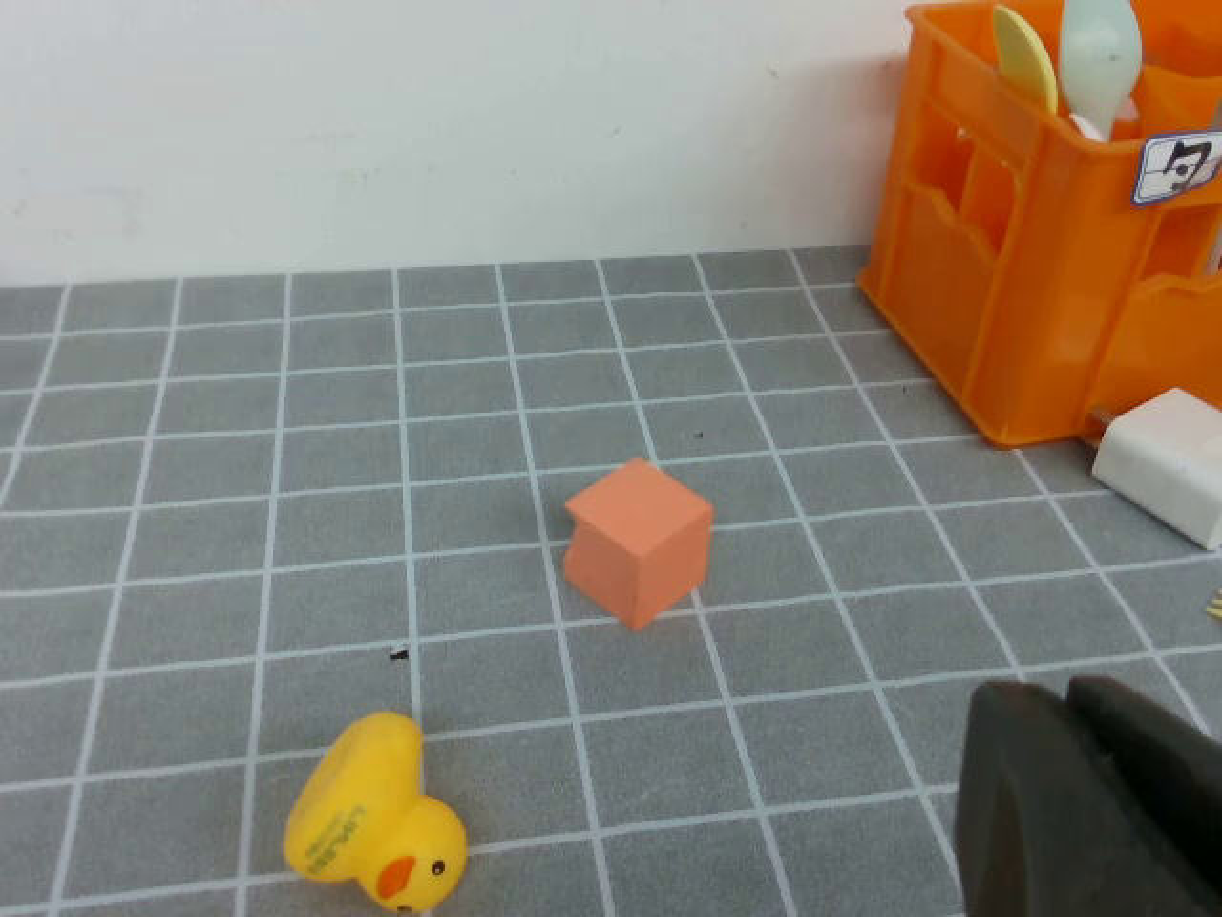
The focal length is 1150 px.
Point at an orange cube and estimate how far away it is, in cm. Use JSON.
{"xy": [638, 553], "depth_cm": 37.1}
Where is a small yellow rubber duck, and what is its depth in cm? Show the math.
Location: (363, 822)
Endpoints: (309, 779), (464, 839)
Size in pixels = √((464 − 309)² + (839 − 779)²) = 166 px
Actual size ≈ 4.5 cm
Distance from the camera = focal length × actual size ÷ size in pixels = 1150 × 4.5 ÷ 166 = 31.2 cm
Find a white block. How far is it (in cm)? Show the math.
Location: (1159, 449)
Endpoints: (1148, 511), (1214, 408)
Size in pixels = √((1214 − 1148)² + (511 − 408)²) = 122 px
Actual size ≈ 4.8 cm
Distance from the camera = focal length × actual size ÷ size in pixels = 1150 × 4.8 ÷ 122 = 45.2 cm
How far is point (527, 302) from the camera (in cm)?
55.2
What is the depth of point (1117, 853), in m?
0.079
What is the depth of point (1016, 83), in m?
0.416
